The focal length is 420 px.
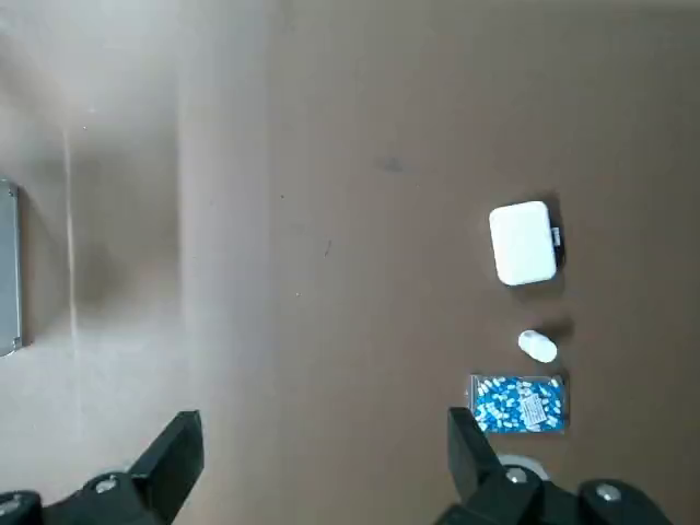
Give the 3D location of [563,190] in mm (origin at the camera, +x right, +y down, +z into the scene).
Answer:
(298, -103, 591)

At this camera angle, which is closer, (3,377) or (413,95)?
(413,95)

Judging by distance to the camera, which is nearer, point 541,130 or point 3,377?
point 541,130

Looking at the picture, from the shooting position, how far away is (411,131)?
590 mm

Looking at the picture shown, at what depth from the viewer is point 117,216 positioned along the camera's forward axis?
60.7 centimetres

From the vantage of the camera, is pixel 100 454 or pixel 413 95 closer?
pixel 413 95

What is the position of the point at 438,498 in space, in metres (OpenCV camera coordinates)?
(0.129, 0.348, 0.626)

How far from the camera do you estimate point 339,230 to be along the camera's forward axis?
601mm

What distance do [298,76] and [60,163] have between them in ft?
1.192

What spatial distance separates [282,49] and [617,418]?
713 millimetres

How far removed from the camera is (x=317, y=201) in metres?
0.599

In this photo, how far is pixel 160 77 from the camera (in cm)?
59.1

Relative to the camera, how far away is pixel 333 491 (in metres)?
0.628

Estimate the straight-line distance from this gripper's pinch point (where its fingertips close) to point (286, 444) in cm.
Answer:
52.3

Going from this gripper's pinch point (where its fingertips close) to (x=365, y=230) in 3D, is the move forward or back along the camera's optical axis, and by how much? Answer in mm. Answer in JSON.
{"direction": "forward", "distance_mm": 445}

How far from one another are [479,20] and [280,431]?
649mm

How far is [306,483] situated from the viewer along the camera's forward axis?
0.628 m

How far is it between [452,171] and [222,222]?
13.10 inches

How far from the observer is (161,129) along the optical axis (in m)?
0.596

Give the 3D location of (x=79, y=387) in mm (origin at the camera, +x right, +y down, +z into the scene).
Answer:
(-406, 184, 627)

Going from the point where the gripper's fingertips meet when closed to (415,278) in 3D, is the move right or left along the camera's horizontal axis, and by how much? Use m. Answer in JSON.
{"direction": "right", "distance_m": 0.099}

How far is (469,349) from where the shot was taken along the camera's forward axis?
61.0cm

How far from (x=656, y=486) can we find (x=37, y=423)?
924mm

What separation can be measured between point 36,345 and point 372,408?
1.662ft

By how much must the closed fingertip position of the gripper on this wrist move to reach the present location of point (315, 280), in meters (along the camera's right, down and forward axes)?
(-0.043, -0.031, 0.452)
